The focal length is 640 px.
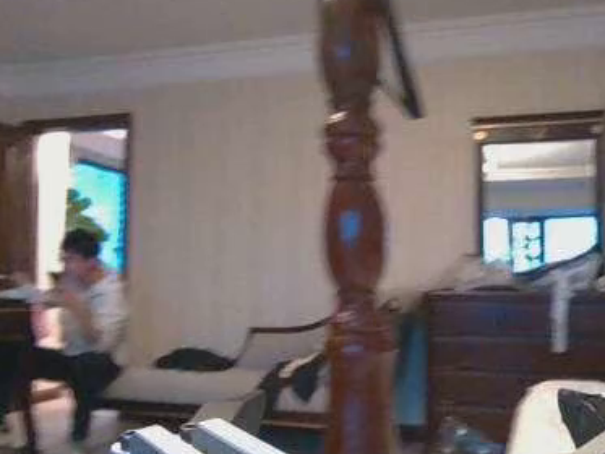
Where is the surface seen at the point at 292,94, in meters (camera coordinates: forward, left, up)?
(4.181, 0.052, 0.844)

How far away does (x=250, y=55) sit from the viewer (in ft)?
14.174

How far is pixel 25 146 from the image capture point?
4.827 metres

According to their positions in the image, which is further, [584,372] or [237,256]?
[237,256]

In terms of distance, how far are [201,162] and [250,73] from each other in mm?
670

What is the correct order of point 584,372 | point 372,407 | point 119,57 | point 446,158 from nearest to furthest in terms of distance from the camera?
point 372,407 → point 584,372 → point 446,158 → point 119,57

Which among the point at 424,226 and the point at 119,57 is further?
the point at 119,57

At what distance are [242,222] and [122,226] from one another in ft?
2.990

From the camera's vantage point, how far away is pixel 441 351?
3.190 metres

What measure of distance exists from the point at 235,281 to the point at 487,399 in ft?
5.960

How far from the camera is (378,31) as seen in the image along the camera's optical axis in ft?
2.633

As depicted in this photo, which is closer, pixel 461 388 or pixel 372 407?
pixel 372 407

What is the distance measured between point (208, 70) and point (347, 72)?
381.0 centimetres

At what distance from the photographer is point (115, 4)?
383.2 centimetres

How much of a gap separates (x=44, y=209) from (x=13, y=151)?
468mm

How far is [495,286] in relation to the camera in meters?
3.187

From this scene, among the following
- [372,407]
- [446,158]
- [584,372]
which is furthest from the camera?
[446,158]

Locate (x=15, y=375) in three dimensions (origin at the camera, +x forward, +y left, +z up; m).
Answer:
(3.321, 1.417, -0.744)

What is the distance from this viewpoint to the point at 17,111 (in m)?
4.984

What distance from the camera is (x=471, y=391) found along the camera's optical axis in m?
3.122

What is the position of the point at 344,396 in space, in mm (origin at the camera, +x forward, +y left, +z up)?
(739, -50, -199)

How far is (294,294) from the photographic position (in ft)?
13.242

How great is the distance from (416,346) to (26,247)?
2904mm
